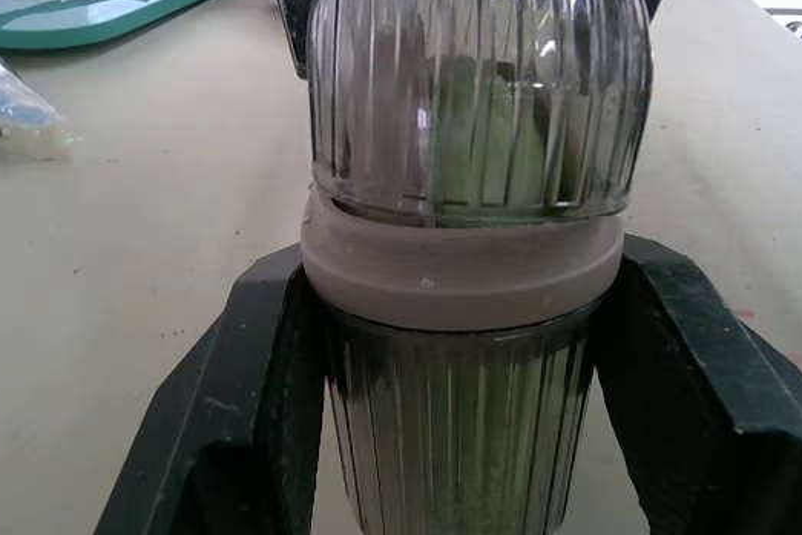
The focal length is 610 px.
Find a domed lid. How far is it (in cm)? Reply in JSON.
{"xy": [479, 75], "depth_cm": 6.1}
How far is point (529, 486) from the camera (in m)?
0.084
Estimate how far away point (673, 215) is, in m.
0.222
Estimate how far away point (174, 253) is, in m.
0.205
